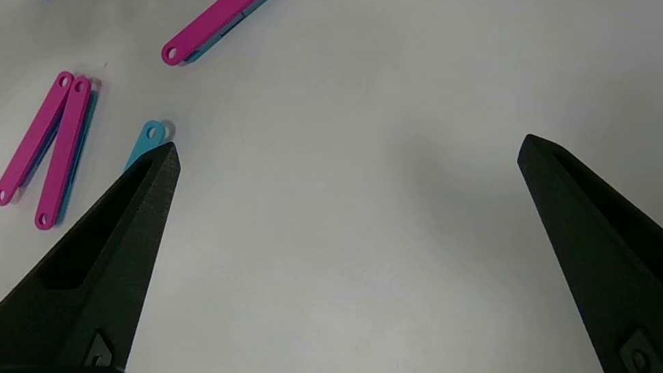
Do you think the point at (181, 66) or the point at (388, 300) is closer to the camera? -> point at (388, 300)
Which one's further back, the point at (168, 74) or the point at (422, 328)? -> point at (168, 74)
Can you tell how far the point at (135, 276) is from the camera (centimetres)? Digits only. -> 9.5
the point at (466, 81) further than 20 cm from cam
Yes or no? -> Yes.
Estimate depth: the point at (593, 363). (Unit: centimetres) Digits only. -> 23.7
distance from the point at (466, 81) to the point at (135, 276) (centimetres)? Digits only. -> 23.8
